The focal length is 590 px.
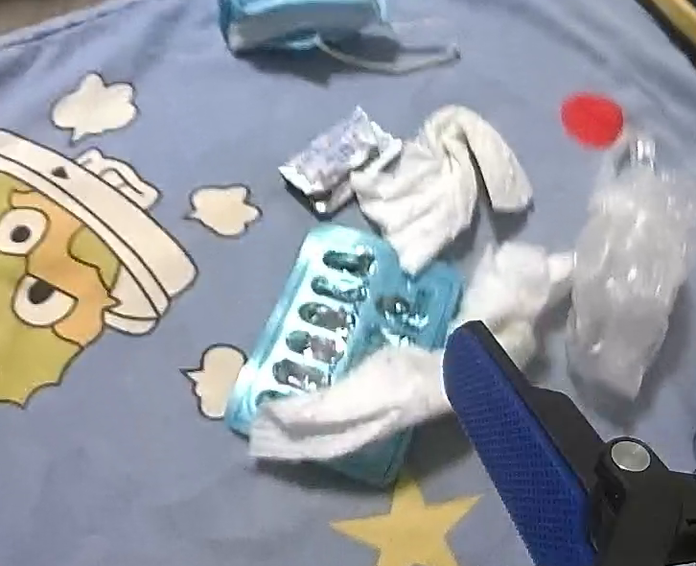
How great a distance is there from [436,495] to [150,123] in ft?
0.71

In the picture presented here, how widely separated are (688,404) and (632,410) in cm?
3.4

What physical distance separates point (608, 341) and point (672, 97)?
0.18 meters

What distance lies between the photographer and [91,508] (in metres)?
0.20

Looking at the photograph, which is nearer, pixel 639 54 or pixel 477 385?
pixel 477 385

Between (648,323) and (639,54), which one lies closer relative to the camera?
(648,323)

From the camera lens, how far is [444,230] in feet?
0.83

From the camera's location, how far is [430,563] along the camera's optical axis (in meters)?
0.20

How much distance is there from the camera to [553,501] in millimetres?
81

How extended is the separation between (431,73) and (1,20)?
0.60 meters

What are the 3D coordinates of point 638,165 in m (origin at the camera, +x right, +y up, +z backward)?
(0.163, 0.055, -0.293)

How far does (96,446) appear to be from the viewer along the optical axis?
206 mm

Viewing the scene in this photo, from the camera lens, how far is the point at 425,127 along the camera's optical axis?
27.2 centimetres

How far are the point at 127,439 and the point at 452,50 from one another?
26.3 cm

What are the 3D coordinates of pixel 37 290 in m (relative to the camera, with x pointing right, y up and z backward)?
(-0.131, -0.007, -0.229)

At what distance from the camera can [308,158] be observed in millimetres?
266

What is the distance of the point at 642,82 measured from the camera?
316 millimetres

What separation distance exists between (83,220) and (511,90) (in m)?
0.23

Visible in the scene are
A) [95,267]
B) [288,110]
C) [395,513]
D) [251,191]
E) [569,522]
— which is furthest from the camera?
[288,110]

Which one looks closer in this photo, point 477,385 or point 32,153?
point 477,385

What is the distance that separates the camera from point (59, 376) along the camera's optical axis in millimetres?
215

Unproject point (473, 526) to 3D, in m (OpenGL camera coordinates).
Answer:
(0.052, -0.094, -0.212)

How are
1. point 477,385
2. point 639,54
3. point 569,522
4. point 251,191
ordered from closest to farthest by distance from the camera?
point 569,522 < point 477,385 < point 251,191 < point 639,54
